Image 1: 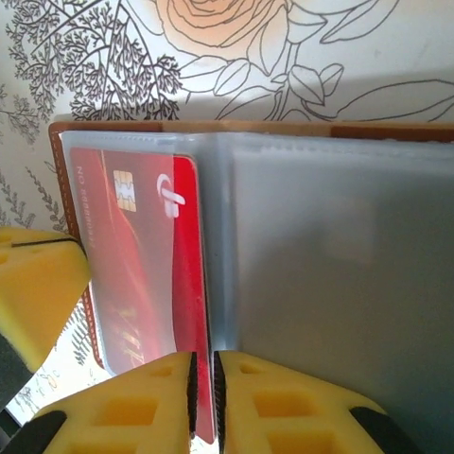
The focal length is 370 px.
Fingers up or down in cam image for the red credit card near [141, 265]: up
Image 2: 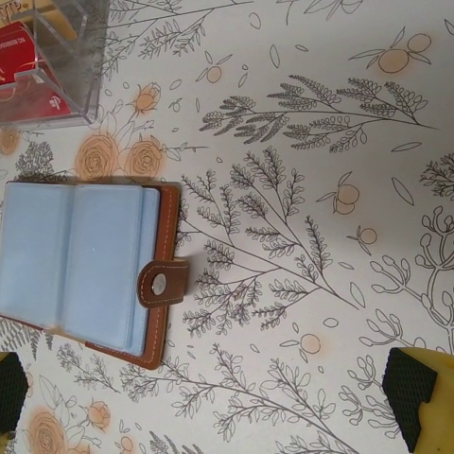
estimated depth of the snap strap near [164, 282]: 18.1 centimetres
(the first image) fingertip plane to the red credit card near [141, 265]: 2.2 centimetres
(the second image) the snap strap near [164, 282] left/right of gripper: left
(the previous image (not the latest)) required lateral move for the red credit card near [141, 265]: left
